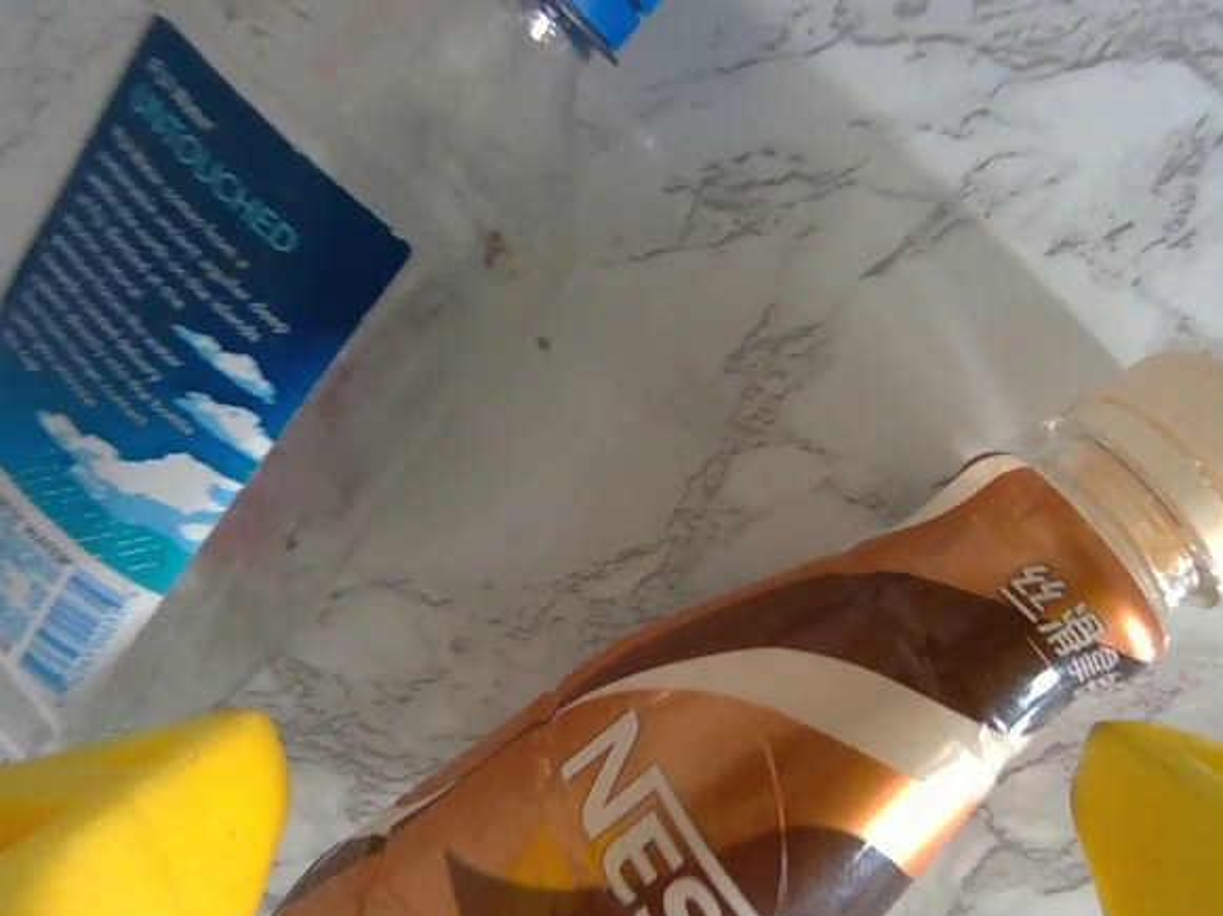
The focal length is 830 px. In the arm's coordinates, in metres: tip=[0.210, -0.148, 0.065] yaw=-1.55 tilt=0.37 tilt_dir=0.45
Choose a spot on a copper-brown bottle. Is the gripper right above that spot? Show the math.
Copper-brown bottle: at (680, 837)
Where the gripper would land: (679, 758)
Offset right in the image ≈ 0.001 m
Offset up in the image ≈ -0.006 m
Image right, in the arm's axes = (cos(yaw), sin(yaw)) = (cos(-1.55), sin(-1.55)) = (0.021, -1.000)
Image up, in the arm's axes = (-sin(yaw), cos(yaw)) = (1.000, 0.021)
Move = offset right × image right + offset up × image up = 0.001 × (0.021, -1.000) + (-0.006) × (1.000, 0.021) = (-0.006, -0.001) m
Goal = tip + move = (0.210, -0.148) + (-0.006, -0.001) = (0.204, -0.149) m
Distance to move = √((-0.006)² + (-0.001)²) = 0.006 m
Lined up (within 0.02 m)? 0.006 < 0.02, so yes
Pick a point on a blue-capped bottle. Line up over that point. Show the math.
Blue-capped bottle: at (310, 201)
Where the gripper would land: (679, 758)
Offset right in the image ≈ -0.043 m
Offset up in the image ≈ 0.063 m
Image right, in the arm's axes = (cos(yaw), sin(yaw)) = (cos(-1.55), sin(-1.55)) = (0.021, -1.000)
Image up, in the arm's axes = (-sin(yaw), cos(yaw)) = (1.000, 0.021)
Move = offset right × image right + offset up × image up = -0.043 × (0.021, -1.000) + 0.063 × (1.000, 0.021) = (0.062, 0.044) m
Goal = tip + move = (0.210, -0.148) + (0.062, 0.044) = (0.272, -0.104) m
Distance to move = √(0.062² + 0.044²) = 0.076 m
Lined up already (within 0.02 m)? 0.076 ≥ 0.02, so no
